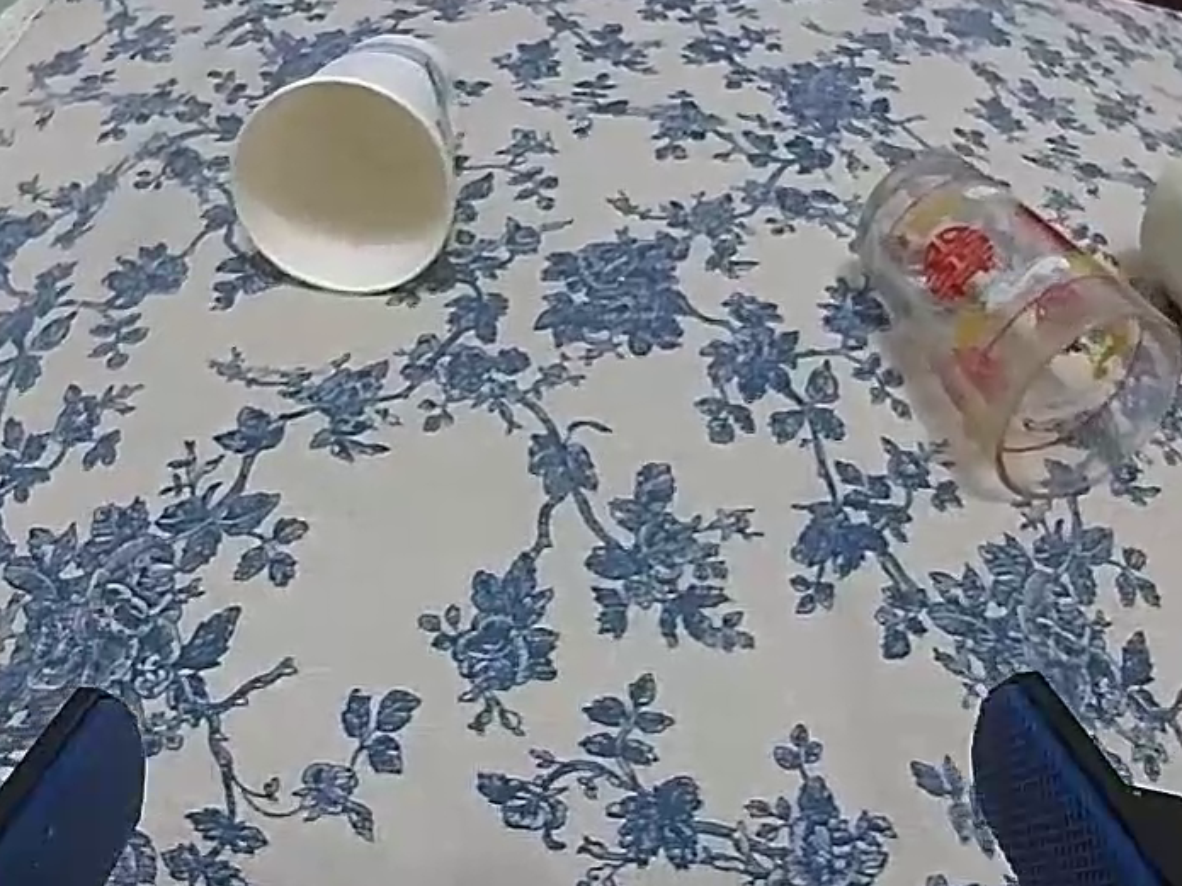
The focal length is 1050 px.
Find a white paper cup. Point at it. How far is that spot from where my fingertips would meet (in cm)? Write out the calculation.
Where the fingertips would meet: pixel (561, 669), depth: about 13.1 cm
White paper cup: pixel (340, 165), depth: about 30.5 cm
Forward = object depth - fingertip depth = 30.5 - 13.1 = 17.4 cm
Right of the fingertips: about -6.7 cm
Down from the fingertips: about -10.5 cm
Straight-line distance = sqrt(forward^2 + right^2 + down^2) = sqrt(17.4^2 + (-6.7)^2 + (-10.5)^2) = 21.4 cm
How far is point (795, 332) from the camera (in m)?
0.33
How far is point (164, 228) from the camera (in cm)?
34.6
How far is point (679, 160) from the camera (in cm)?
40.7
